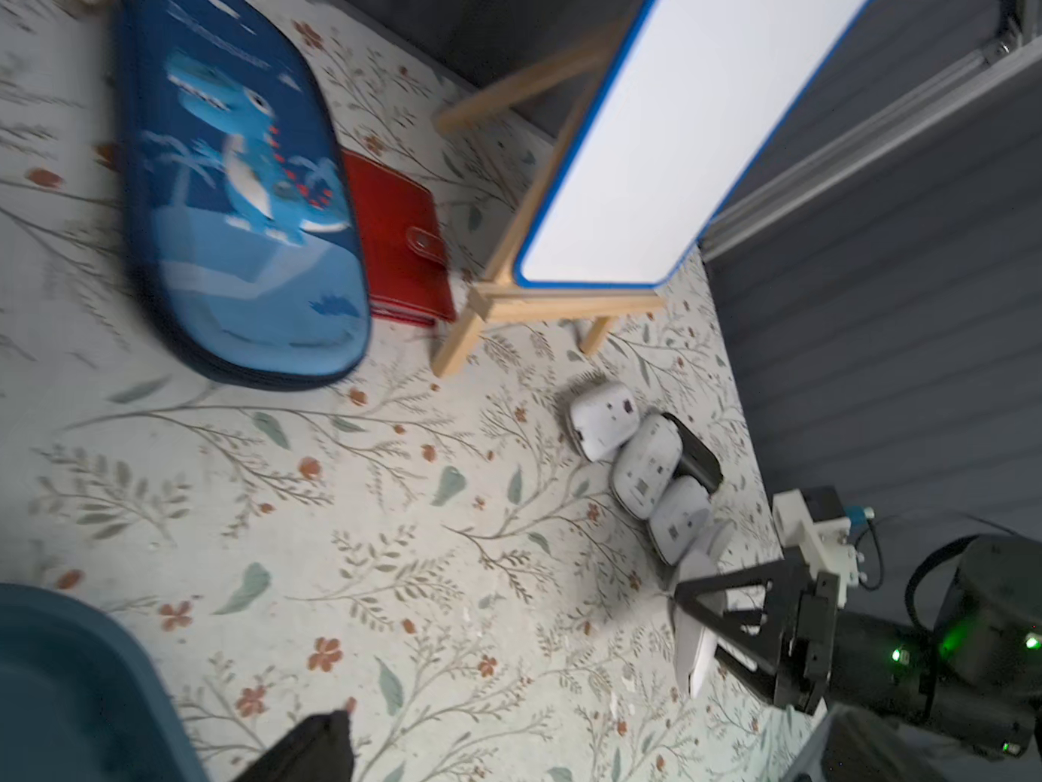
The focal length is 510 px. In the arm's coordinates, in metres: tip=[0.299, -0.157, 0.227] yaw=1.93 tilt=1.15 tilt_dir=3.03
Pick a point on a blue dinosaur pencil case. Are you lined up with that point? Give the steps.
Blue dinosaur pencil case: pixel (243, 246)
Spot straight below the gripper: (244, 737)
Gap right in the picture ≈ -0.066 m
Gap up in the picture ≈ 0.202 m
Picture right, in the arm's axes = (cos(yaw), sin(yaw)) = (cos(1.93), sin(1.93)) = (-0.352, 0.936)
Picture up, in the arm's axes = (-sin(yaw), cos(yaw)) = (-0.936, -0.352)
Move = gap right × picture right + gap up × picture up = -0.066 × (-0.352, 0.936) + 0.202 × (-0.936, -0.352) = (-0.166, -0.133) m
Goal = tip + move = (0.299, -0.157) + (-0.166, -0.133) = (0.133, -0.290) m
Length of the move = √((-0.166)² + (-0.133)²) = 0.213 m
Lined up (within 0.02 m)? 0.213 ≥ 0.02, so no
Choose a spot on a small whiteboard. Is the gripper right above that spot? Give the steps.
Small whiteboard: pixel (714, 64)
Spot straight below the gripper: (244, 737)
Gap right in the picture ≈ 0.094 m
Gap up in the picture ≈ 0.321 m
Picture right, in the arm's axes = (cos(yaw), sin(yaw)) = (cos(1.93), sin(1.93)) = (-0.352, 0.936)
Picture up, in the arm's axes = (-sin(yaw), cos(yaw)) = (-0.936, -0.352)
Move = gap right × picture right + gap up × picture up = 0.094 × (-0.352, 0.936) + 0.321 × (-0.936, -0.352) = (-0.334, -0.025) m
Goal = tip + move = (0.299, -0.157) + (-0.334, -0.025) = (-0.035, -0.182) m
Length of the move = √((-0.334)² + (-0.025)²) = 0.335 m
Lined up (within 0.02 m)? 0.335 ≥ 0.02, so no
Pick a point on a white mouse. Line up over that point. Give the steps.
White mouse: pixel (649, 456)
Spot straight below the gripper: (244, 737)
Gap right in the picture ≈ 0.284 m
Gap up in the picture ≈ 0.225 m
Picture right, in the arm's axes = (cos(yaw), sin(yaw)) = (cos(1.93), sin(1.93)) = (-0.352, 0.936)
Picture up, in the arm's axes = (-sin(yaw), cos(yaw)) = (-0.936, -0.352)
Move = gap right × picture right + gap up × picture up = 0.284 × (-0.352, 0.936) + 0.225 × (-0.936, -0.352) = (-0.311, 0.187) m
Goal = tip + move = (0.299, -0.157) + (-0.311, 0.187) = (-0.012, 0.030) m
Length of the move = √((-0.311)² + 0.187²) = 0.363 m
Already lined up (within 0.02 m)? 0.363 ≥ 0.02, so no
